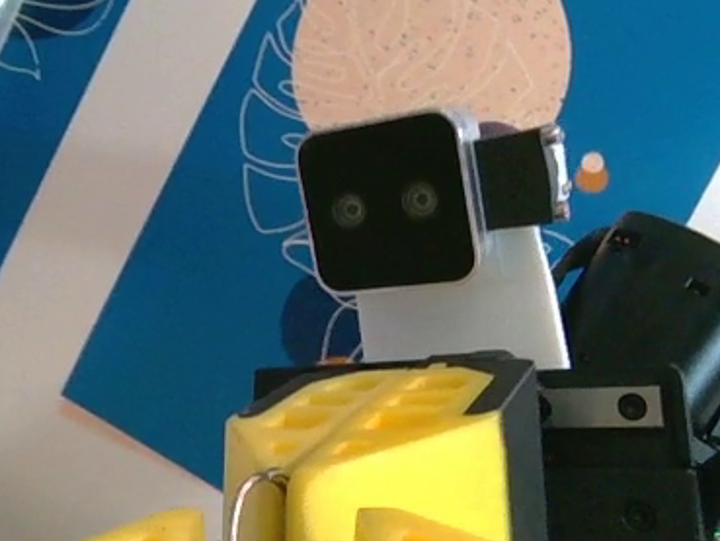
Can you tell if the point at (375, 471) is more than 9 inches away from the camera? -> no
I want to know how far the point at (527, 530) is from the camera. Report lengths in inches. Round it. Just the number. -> 5
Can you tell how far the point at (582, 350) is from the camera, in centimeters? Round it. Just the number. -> 25
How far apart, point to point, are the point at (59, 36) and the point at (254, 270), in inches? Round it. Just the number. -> 12
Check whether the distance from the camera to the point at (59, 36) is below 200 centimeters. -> yes
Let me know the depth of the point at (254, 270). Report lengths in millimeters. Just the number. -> 687
